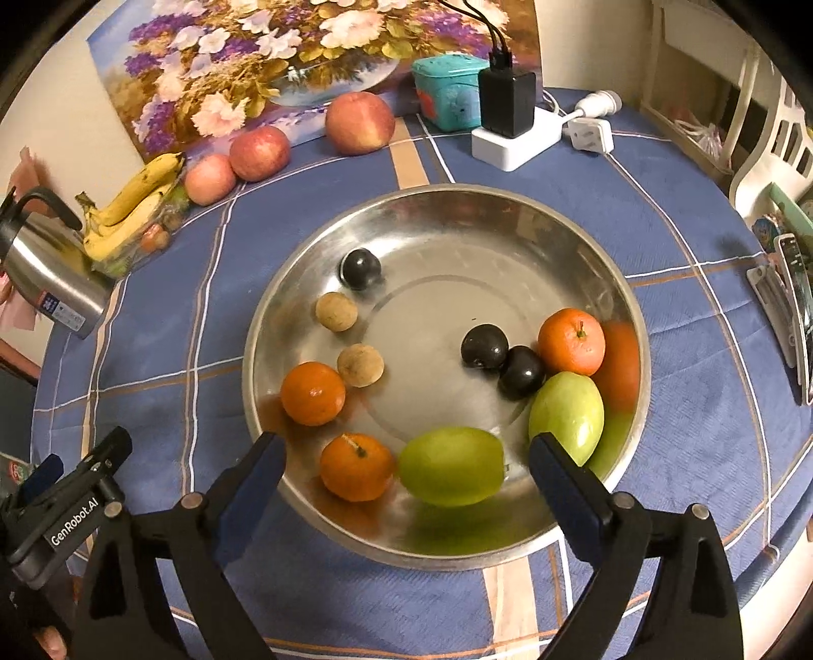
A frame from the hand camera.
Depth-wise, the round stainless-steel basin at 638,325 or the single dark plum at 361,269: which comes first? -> The round stainless-steel basin
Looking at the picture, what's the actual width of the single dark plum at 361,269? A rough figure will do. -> Around 3 centimetres
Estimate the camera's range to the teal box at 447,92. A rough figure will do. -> Around 24 centimetres
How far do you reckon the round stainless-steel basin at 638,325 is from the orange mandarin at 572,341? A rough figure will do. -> Around 4 centimetres
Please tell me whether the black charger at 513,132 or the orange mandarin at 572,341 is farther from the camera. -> The black charger
